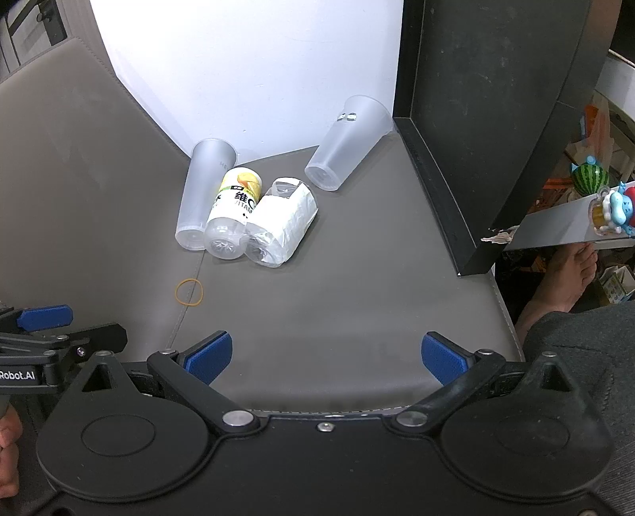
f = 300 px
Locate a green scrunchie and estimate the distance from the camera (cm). not found
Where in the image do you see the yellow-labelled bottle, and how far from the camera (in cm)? x=234, y=212, 33.4 centimeters
